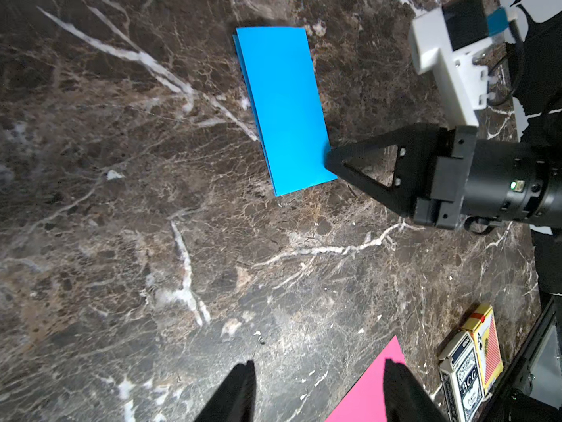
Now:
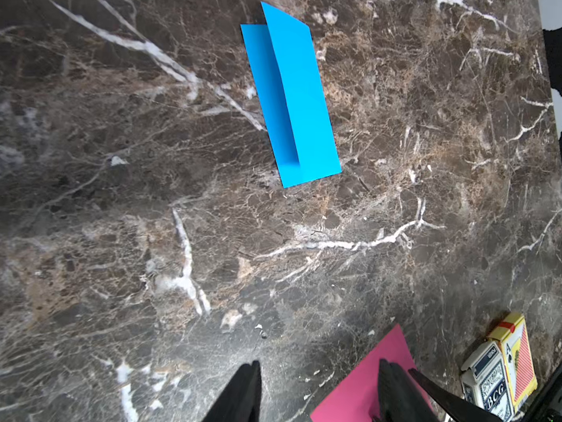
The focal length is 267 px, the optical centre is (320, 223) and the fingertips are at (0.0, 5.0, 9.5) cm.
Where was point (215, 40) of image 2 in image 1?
[210, 51]
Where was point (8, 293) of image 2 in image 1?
[1, 317]
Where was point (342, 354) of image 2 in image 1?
[335, 353]
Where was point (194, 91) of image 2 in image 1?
[190, 102]
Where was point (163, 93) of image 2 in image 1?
[159, 105]
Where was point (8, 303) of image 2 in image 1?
[2, 327]
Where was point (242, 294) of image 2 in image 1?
[241, 303]
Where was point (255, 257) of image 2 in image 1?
[253, 266]
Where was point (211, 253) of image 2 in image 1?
[210, 264]
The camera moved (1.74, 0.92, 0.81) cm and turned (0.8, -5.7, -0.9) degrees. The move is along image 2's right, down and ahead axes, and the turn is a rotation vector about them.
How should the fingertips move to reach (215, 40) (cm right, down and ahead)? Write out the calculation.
Same point in image 1: (210, 51)
Lens distortion: small
With the camera's turn undone = (210, 51) rotated by (-0.8, 5.7, 0.9) degrees = (243, 61)
Disparity in x = 243 - 215 = 28 px
Pixels from centre = 243 - 320 = -77 px
Depth = (focal length * move right - pixels from centre * move ahead) / disparity = (267 * 1.74 - (-77) * 0.81) / 28 = (464.58 - (-62.37)) / 28 = 526.95 / 28 = 18.8 cm
Right of the camera ≈ -7.4 cm
Down from the camera ≈ -12.0 cm
From the fingertips = (right, down, depth) - fingertips = (-7.4, -12.0, 18.8) - (0.0, 5.0, 9.5) = (-7.4, -17.0, 9.3) cm
Between the fingers? no
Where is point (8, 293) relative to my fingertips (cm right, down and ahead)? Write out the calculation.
Same point in image 1: (1, 317)
Lens distortion: small
With the camera's turn undone = (1, 317) rotated by (-0.8, 5.7, 0.9) degrees = (56, 307)
Disparity in x = 56 - 8 = 48 px
Pixels from centre = 56 - 320 = -264 px
Depth = (focal length * move right - pixels from centre * move ahead) / disparity = (267 * 1.74 - (-264) * 0.81) / 48 = (464.58 - (-213.84)) / 48 = 678.42 / 48 = 14.1 cm
Right of the camera ≈ -16.6 cm
Down from the camera ≈ 3.5 cm
From the fingertips = (right, down, depth) - fingertips = (-16.6, 3.5, 14.1) - (0.0, 5.0, 9.5) = (-16.6, -1.5, 4.6) cm
Between the fingers? no
